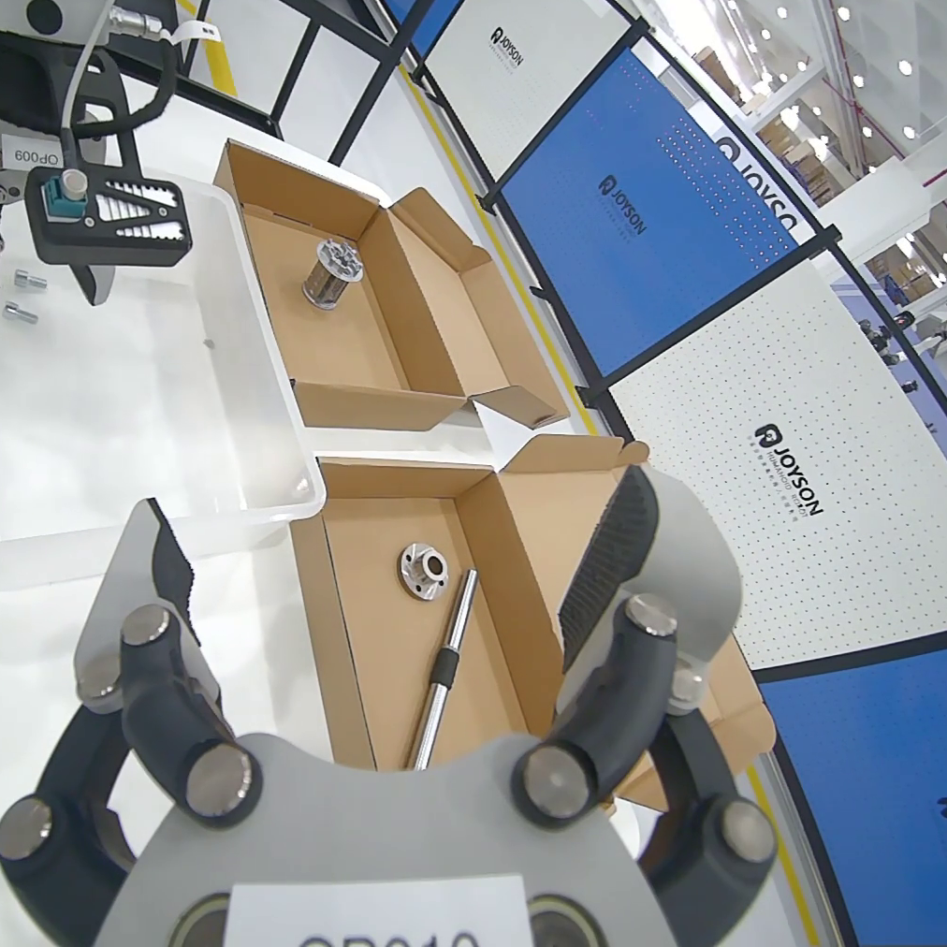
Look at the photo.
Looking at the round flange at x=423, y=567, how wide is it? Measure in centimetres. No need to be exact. 5
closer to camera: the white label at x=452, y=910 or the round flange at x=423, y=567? white label
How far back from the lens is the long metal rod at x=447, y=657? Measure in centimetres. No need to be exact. 38
